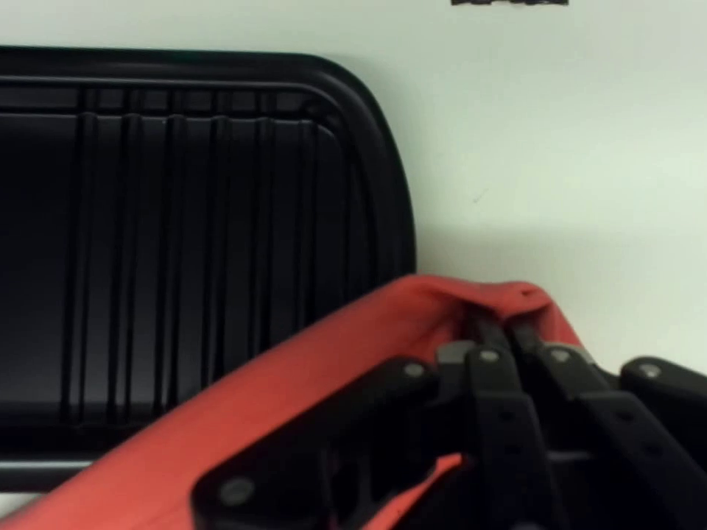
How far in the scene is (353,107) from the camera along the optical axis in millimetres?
201

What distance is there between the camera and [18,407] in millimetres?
216

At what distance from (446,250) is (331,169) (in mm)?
58

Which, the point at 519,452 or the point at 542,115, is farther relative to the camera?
the point at 542,115

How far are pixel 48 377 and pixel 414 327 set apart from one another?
14.8 cm

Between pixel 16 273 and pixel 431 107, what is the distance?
0.583ft

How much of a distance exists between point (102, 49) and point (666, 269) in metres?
0.235

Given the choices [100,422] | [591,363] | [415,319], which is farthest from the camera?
[100,422]

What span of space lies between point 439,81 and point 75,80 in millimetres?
137

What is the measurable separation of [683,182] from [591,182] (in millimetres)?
39

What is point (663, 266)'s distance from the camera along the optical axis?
218mm

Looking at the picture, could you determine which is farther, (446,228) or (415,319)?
(446,228)

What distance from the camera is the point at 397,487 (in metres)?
0.117

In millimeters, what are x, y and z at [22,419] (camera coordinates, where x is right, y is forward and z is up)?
(-125, 214, -59)

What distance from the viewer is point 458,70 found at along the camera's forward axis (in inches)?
8.82

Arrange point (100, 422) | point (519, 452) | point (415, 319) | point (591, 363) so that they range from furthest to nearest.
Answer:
point (100, 422), point (415, 319), point (591, 363), point (519, 452)

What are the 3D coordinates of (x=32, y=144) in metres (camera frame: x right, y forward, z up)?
(-0.126, 0.222, 0.048)

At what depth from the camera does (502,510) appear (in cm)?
7.2

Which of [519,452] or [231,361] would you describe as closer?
[519,452]

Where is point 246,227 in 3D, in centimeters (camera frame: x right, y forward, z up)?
(-4.3, 21.9, 1.5)

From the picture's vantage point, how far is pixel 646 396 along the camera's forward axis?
0.109 m

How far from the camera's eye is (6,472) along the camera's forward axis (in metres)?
0.195

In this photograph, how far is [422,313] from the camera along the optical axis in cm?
16.5
